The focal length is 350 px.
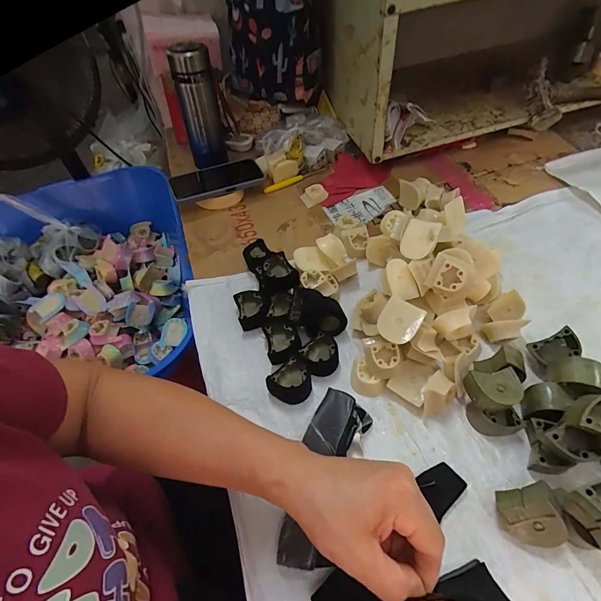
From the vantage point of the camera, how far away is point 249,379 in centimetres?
42.0

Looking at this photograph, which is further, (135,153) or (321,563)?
(135,153)

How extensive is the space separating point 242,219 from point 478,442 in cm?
46.9

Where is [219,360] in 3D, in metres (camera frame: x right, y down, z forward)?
(-0.103, 0.077, 0.441)

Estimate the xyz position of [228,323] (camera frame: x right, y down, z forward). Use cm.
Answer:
(-9.8, 3.2, 47.3)

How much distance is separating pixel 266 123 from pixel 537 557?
30.36 inches

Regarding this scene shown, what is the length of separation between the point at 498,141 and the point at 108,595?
0.825 metres

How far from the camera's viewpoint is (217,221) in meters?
0.601

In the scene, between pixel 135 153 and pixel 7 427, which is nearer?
pixel 7 427

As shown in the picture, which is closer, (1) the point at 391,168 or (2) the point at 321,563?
(2) the point at 321,563

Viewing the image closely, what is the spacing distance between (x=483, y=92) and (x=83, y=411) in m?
0.841

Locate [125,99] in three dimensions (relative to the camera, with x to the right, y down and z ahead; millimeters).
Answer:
(-829, -950, 1644)

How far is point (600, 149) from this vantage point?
24.78 inches

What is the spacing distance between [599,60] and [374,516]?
0.984 meters

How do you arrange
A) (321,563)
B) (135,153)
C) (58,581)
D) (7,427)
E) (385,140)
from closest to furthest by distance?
(58,581)
(7,427)
(321,563)
(385,140)
(135,153)

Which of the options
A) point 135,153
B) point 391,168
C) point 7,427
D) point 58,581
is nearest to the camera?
point 58,581

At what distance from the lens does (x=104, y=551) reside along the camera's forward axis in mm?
208

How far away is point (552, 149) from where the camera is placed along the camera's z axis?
635 mm

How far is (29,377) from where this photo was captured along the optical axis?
0.796ft

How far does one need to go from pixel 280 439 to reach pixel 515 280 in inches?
15.36

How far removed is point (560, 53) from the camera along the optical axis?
673mm

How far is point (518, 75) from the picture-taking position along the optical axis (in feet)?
2.202

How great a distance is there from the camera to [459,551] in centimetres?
31.2
